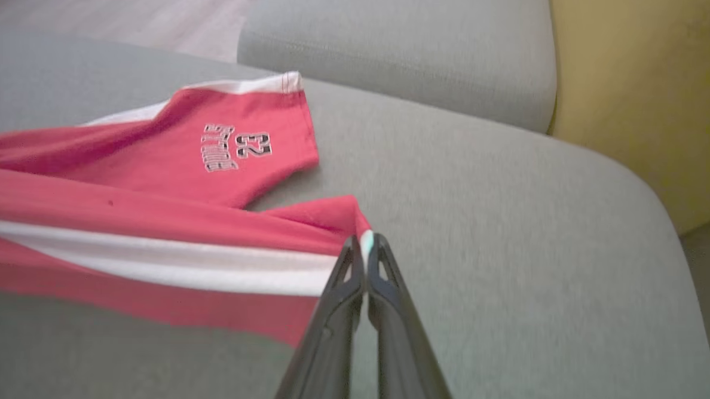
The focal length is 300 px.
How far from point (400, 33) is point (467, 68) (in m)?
0.13

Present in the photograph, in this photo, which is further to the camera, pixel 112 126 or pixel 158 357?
pixel 112 126

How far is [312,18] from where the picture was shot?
0.52m

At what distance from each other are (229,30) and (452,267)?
1.26m

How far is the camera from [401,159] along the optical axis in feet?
1.06

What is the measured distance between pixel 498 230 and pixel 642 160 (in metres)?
0.31

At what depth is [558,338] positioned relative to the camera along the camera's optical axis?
22.7 cm

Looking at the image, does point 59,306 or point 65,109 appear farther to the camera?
point 65,109

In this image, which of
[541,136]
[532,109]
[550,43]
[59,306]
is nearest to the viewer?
[59,306]

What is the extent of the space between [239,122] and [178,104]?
6.1 cm

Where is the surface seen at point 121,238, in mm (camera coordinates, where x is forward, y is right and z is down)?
(192, -153, 25)

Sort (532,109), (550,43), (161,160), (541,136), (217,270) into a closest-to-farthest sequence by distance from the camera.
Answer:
(217,270) → (161,160) → (541,136) → (532,109) → (550,43)

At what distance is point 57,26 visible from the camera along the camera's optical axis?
111.2cm

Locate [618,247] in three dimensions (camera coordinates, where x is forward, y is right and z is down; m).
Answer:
(0.288, 0.272, 0.049)

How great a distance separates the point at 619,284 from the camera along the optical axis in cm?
26.2

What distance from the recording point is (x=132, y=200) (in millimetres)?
211

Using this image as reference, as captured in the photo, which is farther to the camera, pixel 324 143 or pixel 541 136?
pixel 541 136

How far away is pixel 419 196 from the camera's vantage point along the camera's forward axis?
29.3 centimetres

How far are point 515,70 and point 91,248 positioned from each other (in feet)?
1.94

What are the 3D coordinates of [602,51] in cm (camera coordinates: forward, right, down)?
(40.3, 34.4, -20.7)

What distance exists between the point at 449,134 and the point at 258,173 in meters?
0.23

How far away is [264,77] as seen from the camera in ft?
1.26

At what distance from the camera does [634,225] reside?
0.31m
